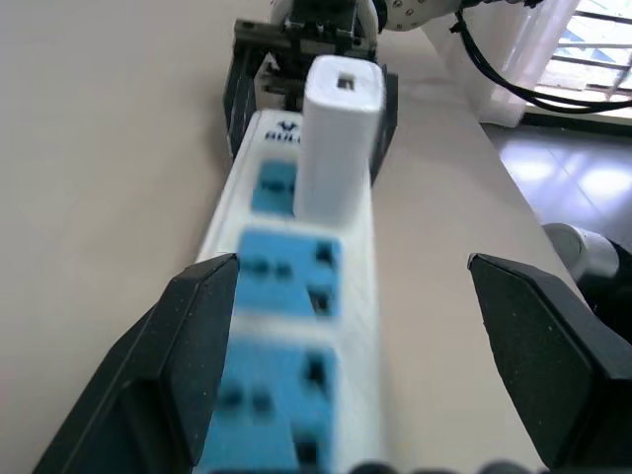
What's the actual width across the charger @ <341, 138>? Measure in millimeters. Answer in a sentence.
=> Measured across, the charger @ <341, 138> comes to 22 millimeters.
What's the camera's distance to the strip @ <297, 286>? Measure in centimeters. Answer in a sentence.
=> From the viewpoint of this photo, the strip @ <297, 286> is 12.0 centimeters away.
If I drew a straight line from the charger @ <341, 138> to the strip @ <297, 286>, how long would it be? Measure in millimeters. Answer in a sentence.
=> The strip @ <297, 286> lies at a distance from the charger @ <341, 138> of about 46 millimeters.
